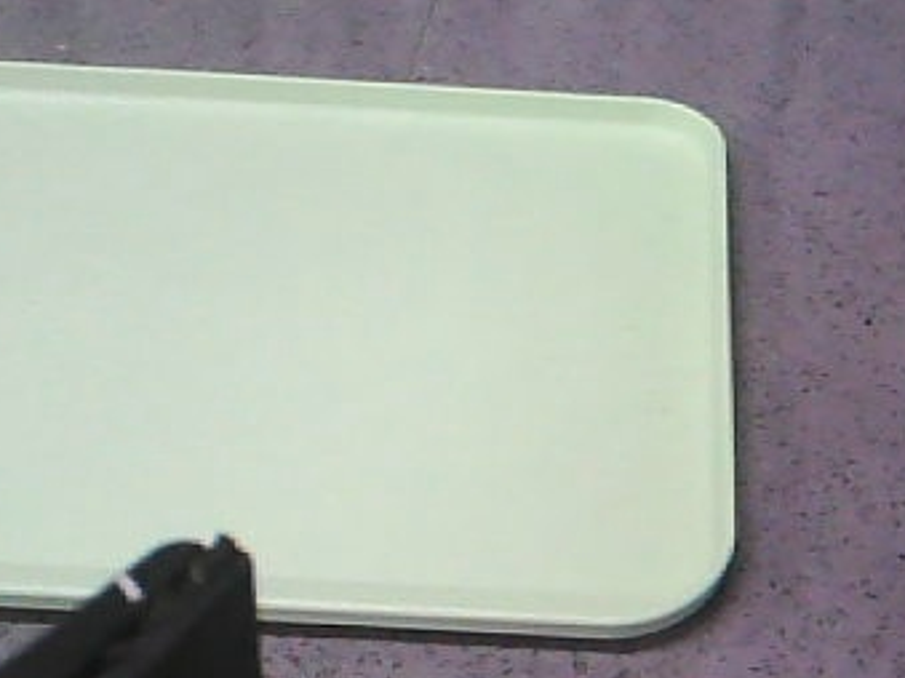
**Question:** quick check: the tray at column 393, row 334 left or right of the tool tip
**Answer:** left

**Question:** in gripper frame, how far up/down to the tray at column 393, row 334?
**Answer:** down: 10.2 cm

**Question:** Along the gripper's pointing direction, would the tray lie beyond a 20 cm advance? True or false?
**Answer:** true

